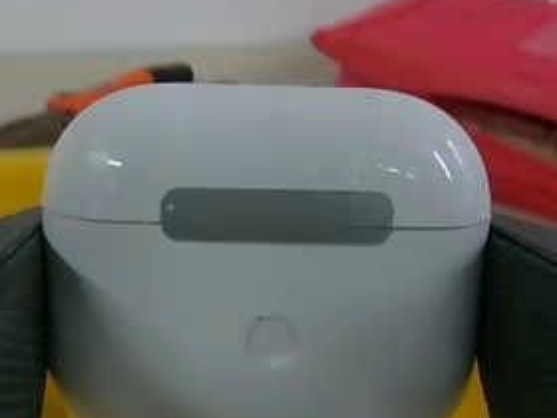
From the lens, the spot at (337, 381) is about 89 millimeters away.
From the lens, the white case at (267, 265) is about 86 millimeters away.
From the lens, the spot at (448, 198) is about 88 millimeters away.
From the lens, the spot at (335, 319) is about 88 millimeters away.
